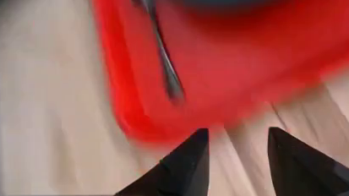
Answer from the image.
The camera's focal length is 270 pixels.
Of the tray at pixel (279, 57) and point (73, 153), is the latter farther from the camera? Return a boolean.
True

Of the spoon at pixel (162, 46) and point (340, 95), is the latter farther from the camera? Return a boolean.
False

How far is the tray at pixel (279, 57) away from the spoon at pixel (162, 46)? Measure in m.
0.124m

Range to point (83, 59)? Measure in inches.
14.0in

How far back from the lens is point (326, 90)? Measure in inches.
7.7in

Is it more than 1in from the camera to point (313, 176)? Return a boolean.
True

